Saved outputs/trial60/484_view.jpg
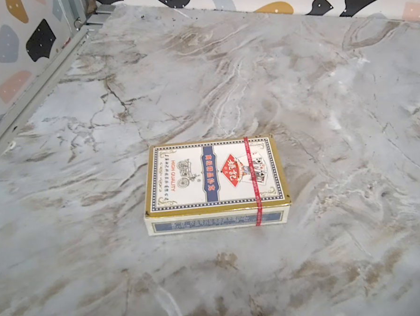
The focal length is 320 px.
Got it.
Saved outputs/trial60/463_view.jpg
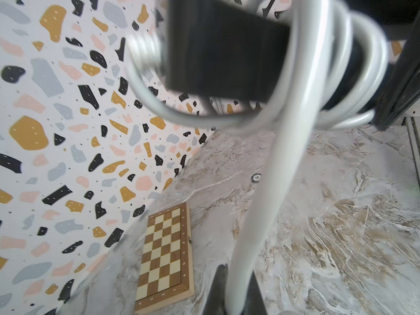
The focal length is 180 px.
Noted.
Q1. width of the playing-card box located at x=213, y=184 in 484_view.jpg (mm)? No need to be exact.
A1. 60 mm

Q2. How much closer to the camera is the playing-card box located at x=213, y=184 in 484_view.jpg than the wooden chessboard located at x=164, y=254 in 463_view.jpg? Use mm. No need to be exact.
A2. 244 mm

